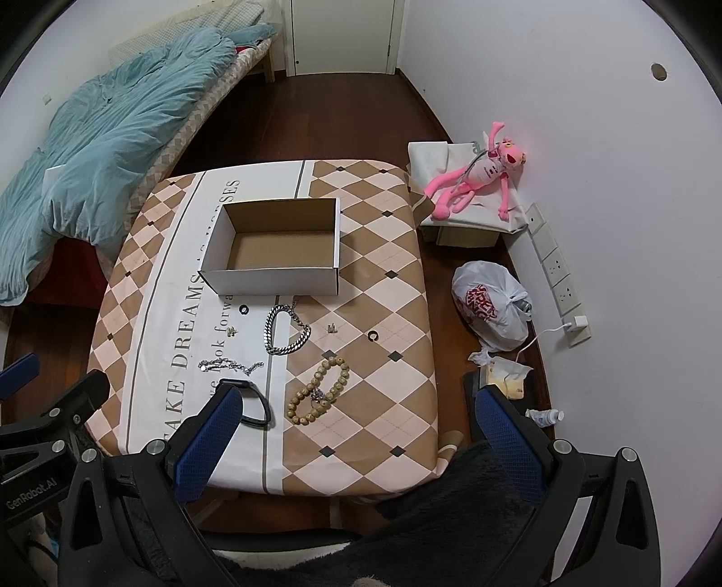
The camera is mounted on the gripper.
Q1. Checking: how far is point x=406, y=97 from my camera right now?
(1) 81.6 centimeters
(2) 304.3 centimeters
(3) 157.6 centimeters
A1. (3) 157.6 centimeters

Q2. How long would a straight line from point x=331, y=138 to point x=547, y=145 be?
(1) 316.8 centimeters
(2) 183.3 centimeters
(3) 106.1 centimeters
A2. (3) 106.1 centimeters

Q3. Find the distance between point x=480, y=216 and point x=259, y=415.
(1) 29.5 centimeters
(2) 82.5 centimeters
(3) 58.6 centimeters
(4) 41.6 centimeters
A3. (2) 82.5 centimeters

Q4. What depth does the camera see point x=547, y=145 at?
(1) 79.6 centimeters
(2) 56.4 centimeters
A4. (2) 56.4 centimeters

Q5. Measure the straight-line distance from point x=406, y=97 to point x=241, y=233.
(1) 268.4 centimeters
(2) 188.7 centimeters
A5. (2) 188.7 centimeters

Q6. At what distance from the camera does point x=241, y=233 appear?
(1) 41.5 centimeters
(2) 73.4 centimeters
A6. (1) 41.5 centimeters

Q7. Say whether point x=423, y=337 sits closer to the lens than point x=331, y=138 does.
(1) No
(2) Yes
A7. (2) Yes

